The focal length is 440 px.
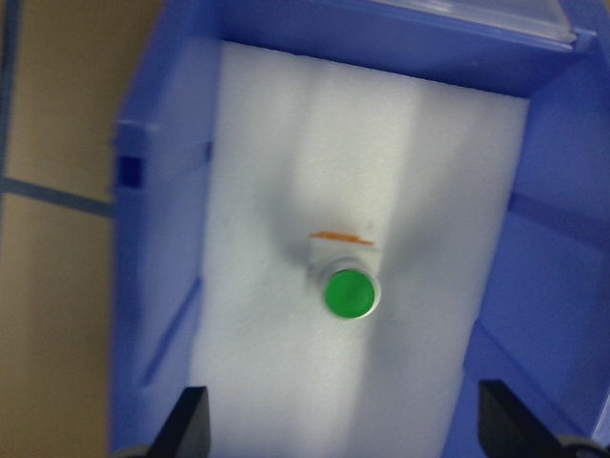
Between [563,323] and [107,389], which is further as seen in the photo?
[107,389]

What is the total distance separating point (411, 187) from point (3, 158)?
0.252 metres

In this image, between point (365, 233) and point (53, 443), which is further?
point (53, 443)

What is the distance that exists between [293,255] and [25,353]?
19.9cm

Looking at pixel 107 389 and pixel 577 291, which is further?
pixel 107 389

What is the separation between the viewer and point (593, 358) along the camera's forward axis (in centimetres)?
19.9

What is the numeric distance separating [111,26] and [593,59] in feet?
0.845

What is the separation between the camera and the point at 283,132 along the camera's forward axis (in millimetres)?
264

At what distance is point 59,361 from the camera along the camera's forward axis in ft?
1.001

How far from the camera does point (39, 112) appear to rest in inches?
10.34

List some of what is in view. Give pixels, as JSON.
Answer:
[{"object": "button", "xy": [347, 286]}, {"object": "blue bin", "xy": [157, 247]}]

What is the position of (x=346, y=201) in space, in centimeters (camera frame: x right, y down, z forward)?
(2.3, -1.7, 27.6)

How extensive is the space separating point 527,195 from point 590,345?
9.4 cm

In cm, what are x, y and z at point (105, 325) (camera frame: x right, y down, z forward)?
(-13.9, 6.6, 30.0)

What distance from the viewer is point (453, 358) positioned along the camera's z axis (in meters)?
0.304

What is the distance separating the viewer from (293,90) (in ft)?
0.849

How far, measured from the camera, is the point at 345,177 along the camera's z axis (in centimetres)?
27.2

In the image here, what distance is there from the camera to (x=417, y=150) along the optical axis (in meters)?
0.270
